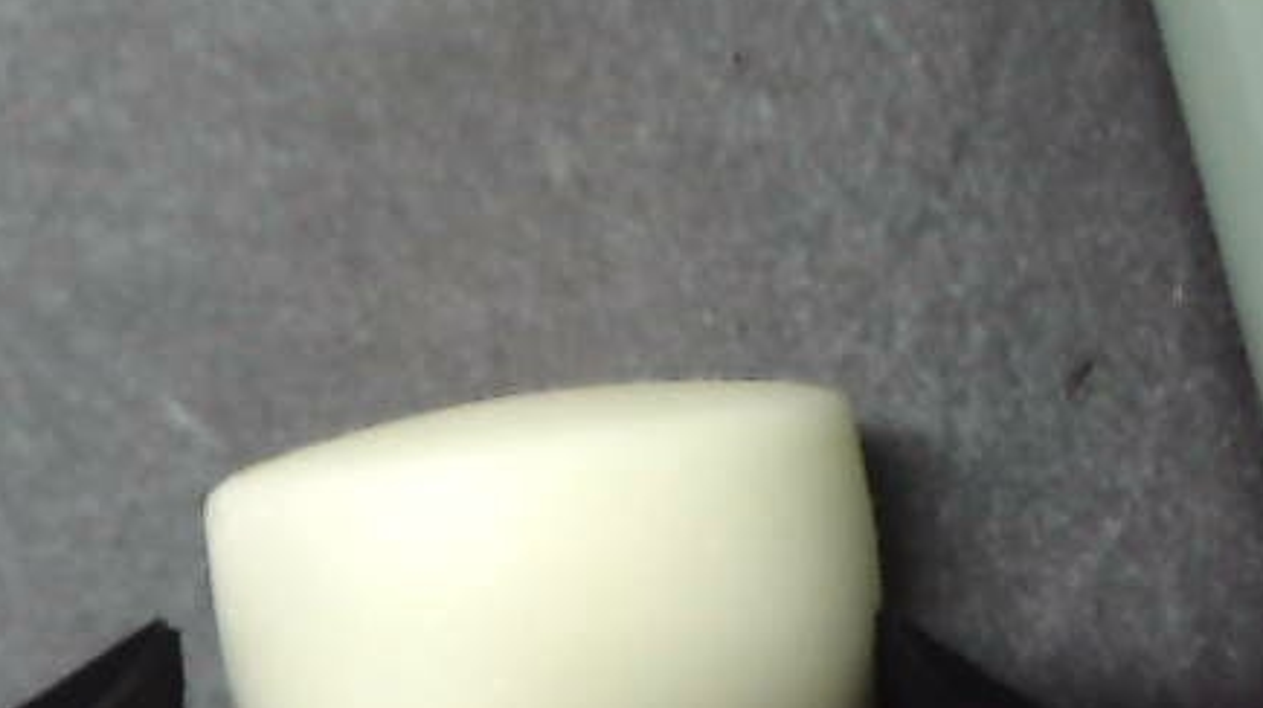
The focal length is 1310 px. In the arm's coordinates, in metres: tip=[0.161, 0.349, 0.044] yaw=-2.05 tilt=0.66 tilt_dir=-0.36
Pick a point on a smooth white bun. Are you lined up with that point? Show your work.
Smooth white bun: pixel (538, 619)
Spot straight below the gripper: (527, 663)
Gap right in the picture ≈ 0.004 m
Gap up in the picture ≈ 0.002 m
Picture right, in the arm's axes = (cos(yaw), sin(yaw)) = (cos(-2.05), sin(-2.05)) = (-0.461, -0.887)
Picture up, in the arm's axes = (-sin(yaw), cos(yaw)) = (0.887, -0.461)
Move = gap right × picture right + gap up × picture up = 0.004 × (-0.461, -0.887) + 0.002 × (0.887, -0.461) = (0.000, -0.004) m
Goal = tip + move = (0.161, 0.349) + (0.000, -0.004) = (0.161, 0.345) m
Distance to move = √(0.000² + (-0.004)²) = 0.004 m
Lined up (within 0.02 m)? 0.004 < 0.02, so yes
